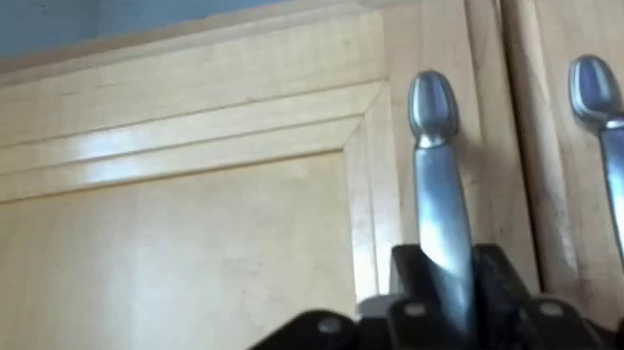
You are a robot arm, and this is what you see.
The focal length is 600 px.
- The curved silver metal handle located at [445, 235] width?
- 14mm.
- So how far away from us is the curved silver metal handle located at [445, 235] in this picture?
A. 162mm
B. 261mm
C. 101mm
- A
